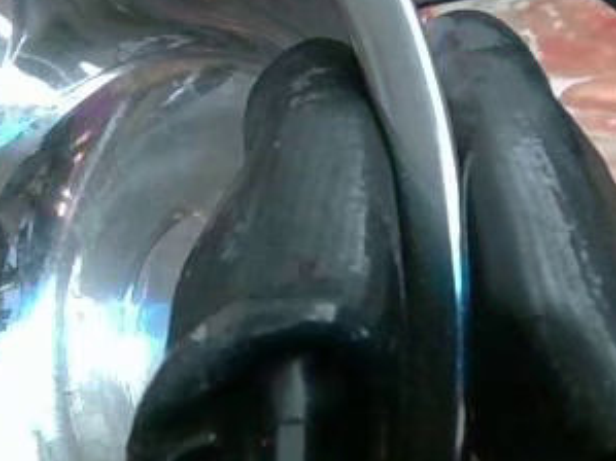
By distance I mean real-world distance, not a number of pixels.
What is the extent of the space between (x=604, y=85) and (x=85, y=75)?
1.497 feet

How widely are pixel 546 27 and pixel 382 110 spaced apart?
2.132ft

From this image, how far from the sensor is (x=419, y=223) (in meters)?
0.064

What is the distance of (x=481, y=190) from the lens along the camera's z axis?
2.48 inches

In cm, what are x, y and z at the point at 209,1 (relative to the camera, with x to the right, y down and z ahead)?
(-1.5, -3.5, 12.7)

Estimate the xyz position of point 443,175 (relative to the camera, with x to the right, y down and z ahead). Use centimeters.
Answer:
(1.1, -0.4, 6.4)

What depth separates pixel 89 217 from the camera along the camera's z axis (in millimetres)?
151

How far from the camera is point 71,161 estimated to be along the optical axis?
15.2cm

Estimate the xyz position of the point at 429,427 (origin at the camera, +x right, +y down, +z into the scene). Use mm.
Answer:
(10, 16, 66)

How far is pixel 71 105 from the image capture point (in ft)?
0.490

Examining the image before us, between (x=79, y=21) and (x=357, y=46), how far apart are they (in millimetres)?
84

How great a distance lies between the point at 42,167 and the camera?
0.154 meters

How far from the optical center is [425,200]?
0.211 feet

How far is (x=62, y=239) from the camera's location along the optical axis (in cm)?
15.3

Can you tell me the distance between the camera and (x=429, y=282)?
0.210 ft
